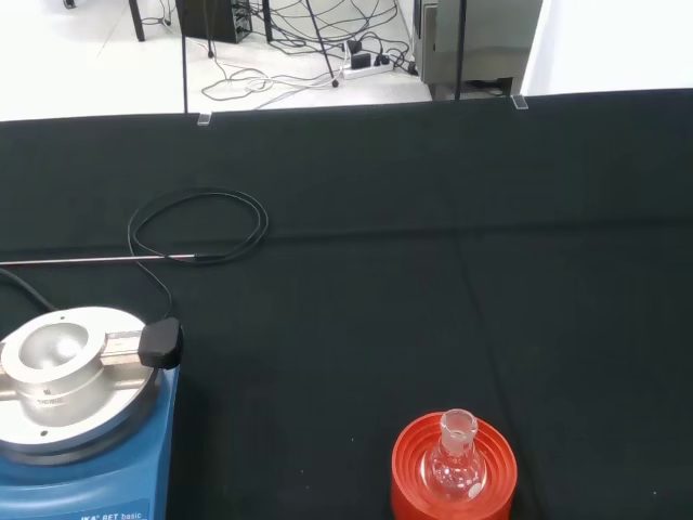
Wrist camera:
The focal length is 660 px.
Distance from the flask at (x=456, y=459) to the surface at (x=261, y=171)? Report lengths in m. That's roughly 0.546 m.
Based on this photo, what's the distance between the surface at (x=356, y=484) and the surface at (x=164, y=80)? Report lengths in m. Straight line: 2.441 m.
Compared with the flask at (x=456, y=459), is the surface at (x=292, y=94) farther from the camera? yep
Find the real distance, not the image one, between the surface at (x=292, y=94) and the surface at (x=156, y=132). Report lengths in m. I'd say 1.662 m.
Which is the far one, the surface at (x=356, y=484) or the surface at (x=156, y=132)? Looks like the surface at (x=156, y=132).
Report the depth value at the surface at (x=164, y=80). Report lengths in m. Roughly 2.683 m from the viewpoint.
How far are the surface at (x=271, y=343) and the surface at (x=232, y=209) from each other? Report lengths in m. Somewhere around 0.244 m.
